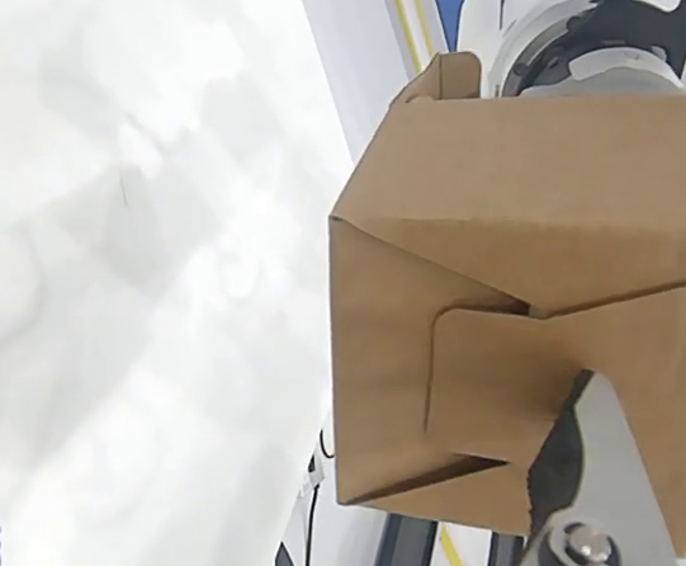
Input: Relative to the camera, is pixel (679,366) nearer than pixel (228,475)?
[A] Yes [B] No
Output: [A] Yes
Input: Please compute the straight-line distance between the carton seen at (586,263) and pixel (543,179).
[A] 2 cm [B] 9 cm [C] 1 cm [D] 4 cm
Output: [A] 2 cm
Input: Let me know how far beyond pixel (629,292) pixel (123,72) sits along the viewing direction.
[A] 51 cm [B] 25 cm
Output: [B] 25 cm
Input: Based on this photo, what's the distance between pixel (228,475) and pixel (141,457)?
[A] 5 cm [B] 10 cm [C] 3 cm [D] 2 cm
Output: [B] 10 cm
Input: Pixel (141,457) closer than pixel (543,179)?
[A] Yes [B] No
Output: [B] No
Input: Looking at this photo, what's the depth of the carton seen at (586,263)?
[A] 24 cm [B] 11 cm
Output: [B] 11 cm
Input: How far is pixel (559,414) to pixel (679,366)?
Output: 2 cm.
